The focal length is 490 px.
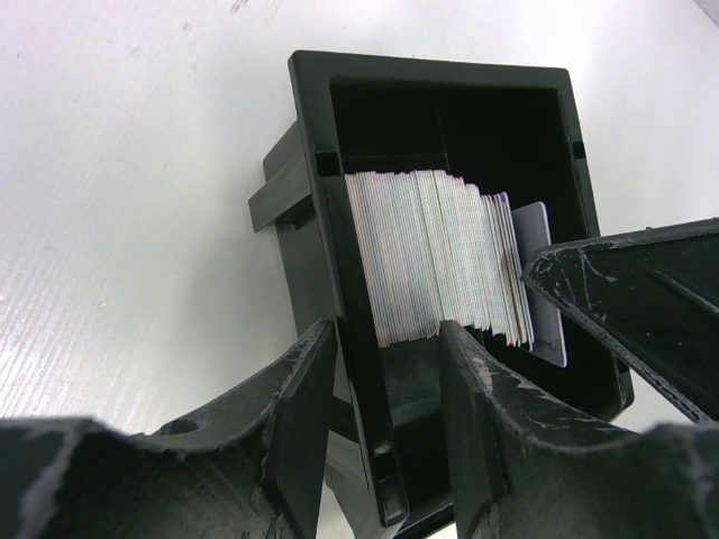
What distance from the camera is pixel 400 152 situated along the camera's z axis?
0.190 meters

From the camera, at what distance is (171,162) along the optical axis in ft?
0.660

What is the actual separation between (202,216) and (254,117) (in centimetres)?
5.1

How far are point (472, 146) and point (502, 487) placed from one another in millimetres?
166

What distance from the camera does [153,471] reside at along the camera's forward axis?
1.67 inches

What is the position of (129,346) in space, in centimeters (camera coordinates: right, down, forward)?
(-8.6, 2.9, 18.8)

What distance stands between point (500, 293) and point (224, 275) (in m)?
0.112

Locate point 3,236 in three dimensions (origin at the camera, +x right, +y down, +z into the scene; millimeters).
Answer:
(-123, -11, 175)

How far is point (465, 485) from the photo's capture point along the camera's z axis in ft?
0.313

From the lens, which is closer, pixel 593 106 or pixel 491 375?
pixel 491 375

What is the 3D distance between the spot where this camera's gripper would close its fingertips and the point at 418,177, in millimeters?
51

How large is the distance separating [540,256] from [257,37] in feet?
0.536

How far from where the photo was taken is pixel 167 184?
20.0 cm

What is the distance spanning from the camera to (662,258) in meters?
0.123

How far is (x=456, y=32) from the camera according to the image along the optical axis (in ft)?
0.897

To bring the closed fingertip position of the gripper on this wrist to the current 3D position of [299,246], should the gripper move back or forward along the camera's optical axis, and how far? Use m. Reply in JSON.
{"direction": "forward", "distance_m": 0.036}

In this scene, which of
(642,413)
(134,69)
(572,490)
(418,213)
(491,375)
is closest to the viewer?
(572,490)

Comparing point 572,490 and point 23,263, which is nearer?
point 572,490

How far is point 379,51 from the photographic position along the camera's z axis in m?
0.250

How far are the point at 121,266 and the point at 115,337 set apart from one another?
27mm

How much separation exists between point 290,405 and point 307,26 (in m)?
0.206

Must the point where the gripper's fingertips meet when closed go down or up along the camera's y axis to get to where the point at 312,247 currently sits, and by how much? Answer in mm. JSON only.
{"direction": "up", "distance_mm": 27}

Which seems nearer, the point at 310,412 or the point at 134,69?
the point at 310,412

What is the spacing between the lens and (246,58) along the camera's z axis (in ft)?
0.721

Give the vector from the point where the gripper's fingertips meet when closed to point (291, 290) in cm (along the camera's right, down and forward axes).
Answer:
(-3.8, -1.0, 6.3)

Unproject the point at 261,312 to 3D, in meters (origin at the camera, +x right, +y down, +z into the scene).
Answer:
(-0.041, 0.018, 0.210)

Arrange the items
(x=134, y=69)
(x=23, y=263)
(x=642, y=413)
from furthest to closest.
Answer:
1. (x=642, y=413)
2. (x=134, y=69)
3. (x=23, y=263)
